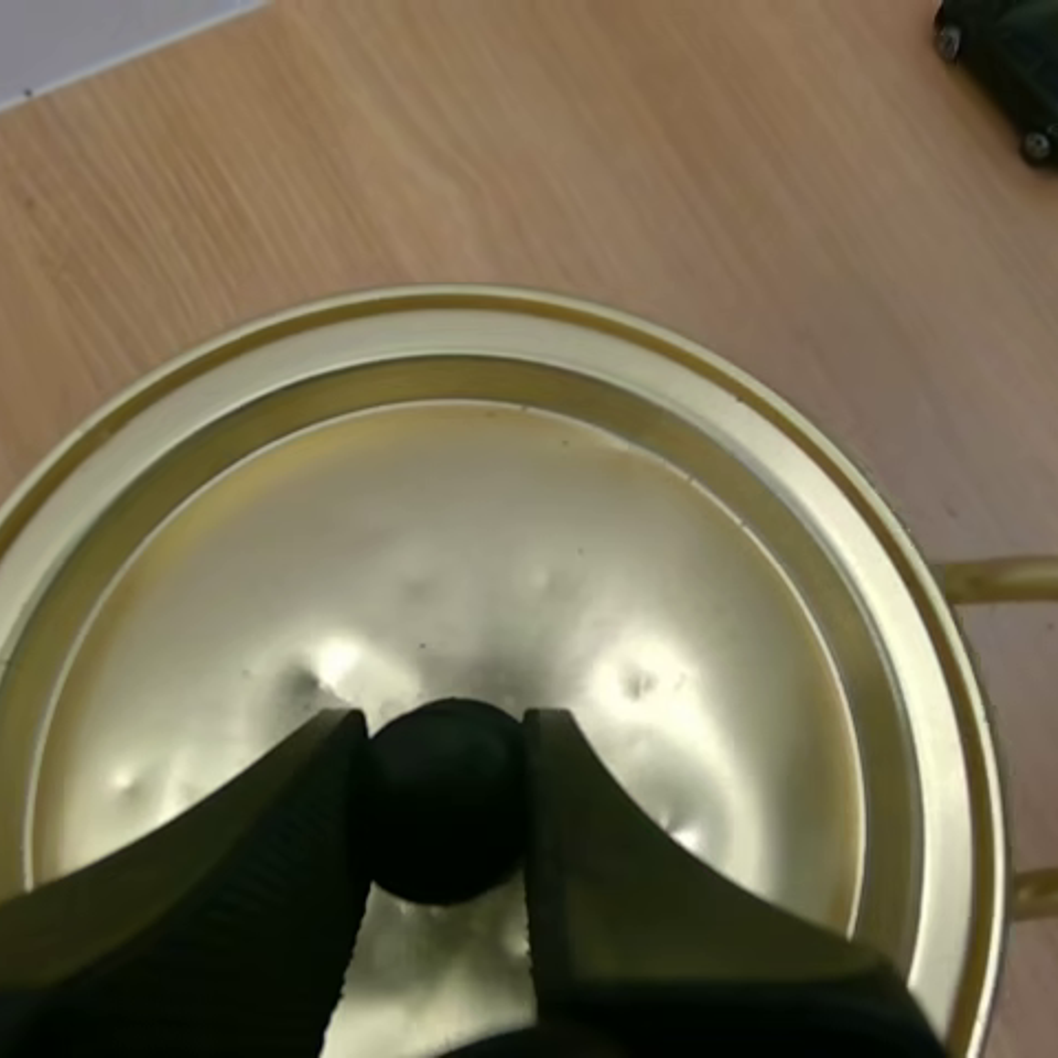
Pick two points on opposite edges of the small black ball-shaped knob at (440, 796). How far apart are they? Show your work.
Actual size ≈ 2.7 cm
Opposite edges: (440, 702), (440, 904)
Size in pixels = 904 - 702 = 202 px
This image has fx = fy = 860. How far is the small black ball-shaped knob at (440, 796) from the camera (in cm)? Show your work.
Distance = focal length × actual size / size in pixels = 860 × 2.7 / 202 = 11.5 cm
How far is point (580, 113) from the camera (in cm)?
24.9
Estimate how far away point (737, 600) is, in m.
0.14
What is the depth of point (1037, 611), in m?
0.21
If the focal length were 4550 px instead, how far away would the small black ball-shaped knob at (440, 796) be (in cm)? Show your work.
Distance = focal length × actual size / size in pixels = 4550 × 2.7 / 202 = 60.8 cm
